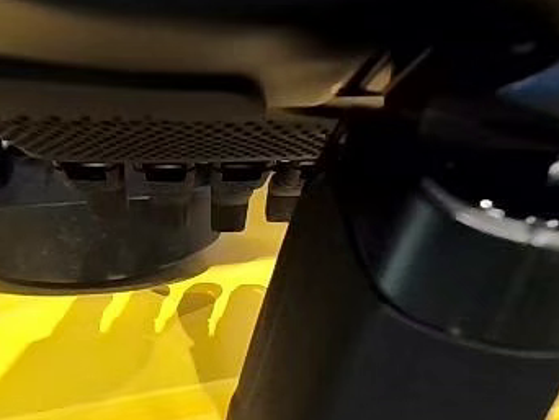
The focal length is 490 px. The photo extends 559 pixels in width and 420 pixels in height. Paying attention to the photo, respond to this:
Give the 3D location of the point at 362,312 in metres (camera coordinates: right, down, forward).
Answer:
(0.011, 0.014, 0.068)

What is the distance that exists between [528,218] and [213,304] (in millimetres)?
134

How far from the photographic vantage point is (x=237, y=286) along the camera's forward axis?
19.9 centimetres

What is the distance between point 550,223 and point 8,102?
0.069m

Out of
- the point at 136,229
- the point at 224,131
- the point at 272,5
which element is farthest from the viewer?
the point at 136,229

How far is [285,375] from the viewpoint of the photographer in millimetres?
81

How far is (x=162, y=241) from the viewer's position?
7.70 inches

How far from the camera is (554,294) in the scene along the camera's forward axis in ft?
0.215

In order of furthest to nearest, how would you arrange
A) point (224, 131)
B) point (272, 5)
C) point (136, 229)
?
point (136, 229) > point (224, 131) > point (272, 5)

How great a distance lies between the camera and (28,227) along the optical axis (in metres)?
0.190

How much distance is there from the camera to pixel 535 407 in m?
0.071

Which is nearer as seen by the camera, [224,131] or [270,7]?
[270,7]

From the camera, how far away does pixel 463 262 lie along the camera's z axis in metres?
0.065

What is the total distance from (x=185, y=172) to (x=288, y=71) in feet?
0.184

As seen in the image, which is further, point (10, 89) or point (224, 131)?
point (224, 131)

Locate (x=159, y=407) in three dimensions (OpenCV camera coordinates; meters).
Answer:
(-0.034, 0.057, 0.135)

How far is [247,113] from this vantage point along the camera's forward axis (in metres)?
0.068

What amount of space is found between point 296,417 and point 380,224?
3.3cm

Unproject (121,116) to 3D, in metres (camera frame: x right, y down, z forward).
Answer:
(-0.022, -0.013, 0.068)

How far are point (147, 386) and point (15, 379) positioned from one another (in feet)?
0.136

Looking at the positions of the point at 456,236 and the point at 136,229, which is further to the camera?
the point at 136,229

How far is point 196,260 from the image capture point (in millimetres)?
215

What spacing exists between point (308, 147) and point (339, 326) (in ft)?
0.103
